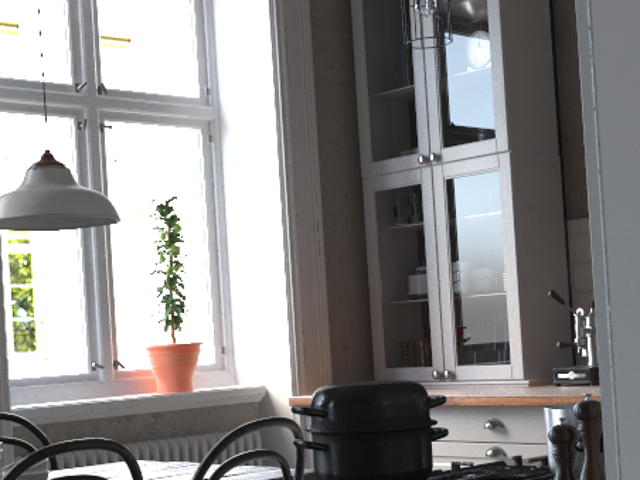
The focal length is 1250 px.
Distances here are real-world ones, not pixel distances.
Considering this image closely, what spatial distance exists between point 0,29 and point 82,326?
4554mm

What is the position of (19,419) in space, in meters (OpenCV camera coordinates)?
(-1.00, 0.59, 4.08)

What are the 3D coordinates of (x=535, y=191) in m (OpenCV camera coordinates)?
(0.86, -0.19, 5.10)

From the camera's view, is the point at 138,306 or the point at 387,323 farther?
the point at 138,306

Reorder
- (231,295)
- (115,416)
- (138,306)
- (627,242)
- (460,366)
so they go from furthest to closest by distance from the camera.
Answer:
(138,306)
(231,295)
(460,366)
(115,416)
(627,242)

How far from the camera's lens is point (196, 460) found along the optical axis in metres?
4.99

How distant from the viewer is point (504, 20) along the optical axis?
5.07m

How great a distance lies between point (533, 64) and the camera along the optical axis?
5175 millimetres

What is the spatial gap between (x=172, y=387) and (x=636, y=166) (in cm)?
408

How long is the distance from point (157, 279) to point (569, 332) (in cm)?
511

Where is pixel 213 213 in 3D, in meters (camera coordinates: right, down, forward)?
(-0.47, -0.12, 5.55)

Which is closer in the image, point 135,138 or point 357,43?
point 357,43

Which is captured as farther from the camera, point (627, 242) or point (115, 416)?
point (115, 416)

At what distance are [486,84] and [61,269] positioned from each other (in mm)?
4848

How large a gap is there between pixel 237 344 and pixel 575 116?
173 cm

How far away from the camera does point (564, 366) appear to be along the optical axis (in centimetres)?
513

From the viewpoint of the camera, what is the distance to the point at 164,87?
9.99m

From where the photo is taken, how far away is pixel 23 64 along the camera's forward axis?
358 inches

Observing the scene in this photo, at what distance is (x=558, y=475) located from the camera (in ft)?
4.75

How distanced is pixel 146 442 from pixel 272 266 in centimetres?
95

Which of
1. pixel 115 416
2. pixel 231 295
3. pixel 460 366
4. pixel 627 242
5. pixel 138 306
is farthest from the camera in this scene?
pixel 138 306

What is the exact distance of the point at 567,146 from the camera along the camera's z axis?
5303 millimetres

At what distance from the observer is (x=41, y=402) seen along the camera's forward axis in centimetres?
481
